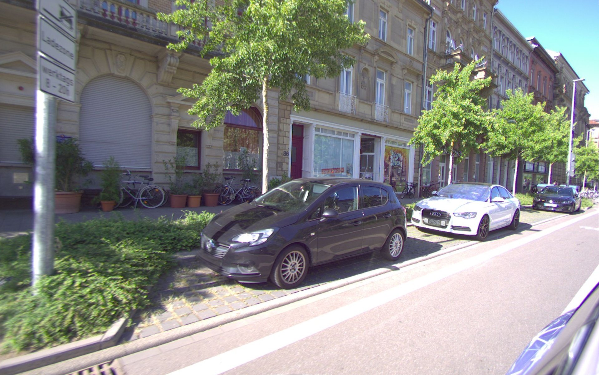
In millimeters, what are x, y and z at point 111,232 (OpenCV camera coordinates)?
(-2867, 731, 4832)

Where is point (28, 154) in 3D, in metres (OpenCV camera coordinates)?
(-6.70, -0.72, 7.77)

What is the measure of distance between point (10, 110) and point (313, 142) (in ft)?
34.7

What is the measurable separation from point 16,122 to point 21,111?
0.32 metres

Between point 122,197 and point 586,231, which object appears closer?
point 122,197

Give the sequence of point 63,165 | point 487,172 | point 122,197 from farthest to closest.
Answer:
point 487,172
point 122,197
point 63,165

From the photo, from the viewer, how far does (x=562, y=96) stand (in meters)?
46.2

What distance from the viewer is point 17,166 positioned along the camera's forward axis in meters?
8.20

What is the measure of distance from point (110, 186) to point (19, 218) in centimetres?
211

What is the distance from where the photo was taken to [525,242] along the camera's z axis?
792 cm

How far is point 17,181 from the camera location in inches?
324

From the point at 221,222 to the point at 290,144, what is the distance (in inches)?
382

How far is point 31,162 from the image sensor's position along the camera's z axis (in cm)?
785

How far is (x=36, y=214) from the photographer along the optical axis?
25.2 feet

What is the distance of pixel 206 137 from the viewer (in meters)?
11.3

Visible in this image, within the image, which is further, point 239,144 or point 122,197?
point 239,144

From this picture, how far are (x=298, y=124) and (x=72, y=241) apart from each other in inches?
460

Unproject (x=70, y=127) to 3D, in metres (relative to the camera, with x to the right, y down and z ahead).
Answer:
(-6.34, -1.53, 8.70)

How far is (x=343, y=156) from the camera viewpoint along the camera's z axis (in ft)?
54.5

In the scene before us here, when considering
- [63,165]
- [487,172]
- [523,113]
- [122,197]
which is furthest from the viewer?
[487,172]

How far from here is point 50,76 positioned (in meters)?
3.00

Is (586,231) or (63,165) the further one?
(586,231)

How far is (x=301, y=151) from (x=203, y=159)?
17.5 feet
